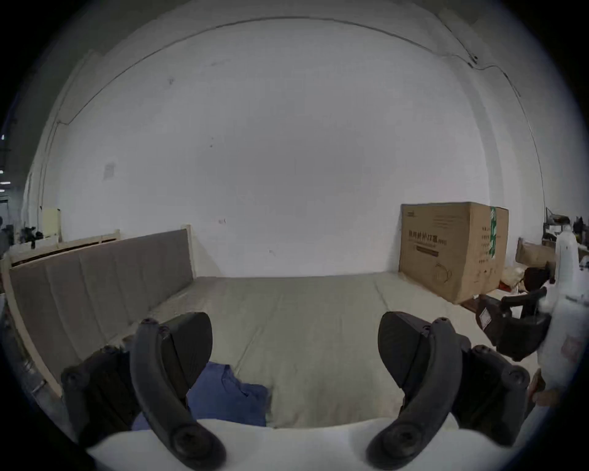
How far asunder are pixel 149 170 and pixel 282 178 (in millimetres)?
1113

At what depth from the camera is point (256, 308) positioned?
2.359 ft

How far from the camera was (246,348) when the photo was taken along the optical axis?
46.5cm

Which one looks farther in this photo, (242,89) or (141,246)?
(242,89)

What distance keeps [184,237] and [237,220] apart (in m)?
0.377

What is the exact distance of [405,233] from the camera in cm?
107.9

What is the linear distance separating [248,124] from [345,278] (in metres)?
1.210

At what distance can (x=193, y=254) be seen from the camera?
1.112 m

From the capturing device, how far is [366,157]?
104.1 centimetres

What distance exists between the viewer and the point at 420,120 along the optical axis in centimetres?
97.7

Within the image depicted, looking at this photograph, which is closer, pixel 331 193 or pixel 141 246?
pixel 141 246

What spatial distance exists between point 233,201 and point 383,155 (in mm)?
1065

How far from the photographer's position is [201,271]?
1.131 meters

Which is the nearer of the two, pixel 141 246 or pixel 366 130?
pixel 141 246

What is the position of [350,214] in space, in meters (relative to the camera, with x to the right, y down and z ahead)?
(0.364, -0.142, 1.093)

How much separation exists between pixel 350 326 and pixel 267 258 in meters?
0.697

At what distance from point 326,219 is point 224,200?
0.677m

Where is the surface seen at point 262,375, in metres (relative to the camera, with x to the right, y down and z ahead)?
(-0.085, 0.368, 0.362)

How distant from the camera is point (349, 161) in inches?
41.18

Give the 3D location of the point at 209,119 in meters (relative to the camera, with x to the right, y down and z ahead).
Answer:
(-0.621, -0.854, 0.990)

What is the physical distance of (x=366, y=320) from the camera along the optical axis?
23.34 inches
